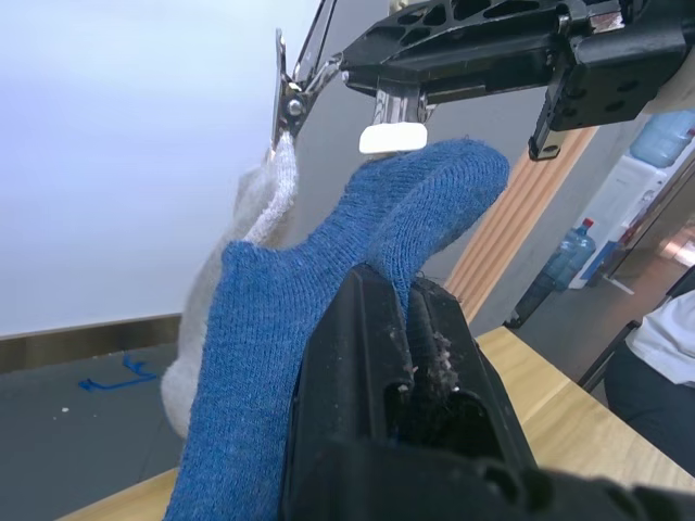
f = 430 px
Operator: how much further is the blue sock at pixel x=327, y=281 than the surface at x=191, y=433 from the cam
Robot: around 21 mm
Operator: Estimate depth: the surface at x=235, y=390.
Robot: around 89 mm
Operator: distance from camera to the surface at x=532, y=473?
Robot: around 50 mm
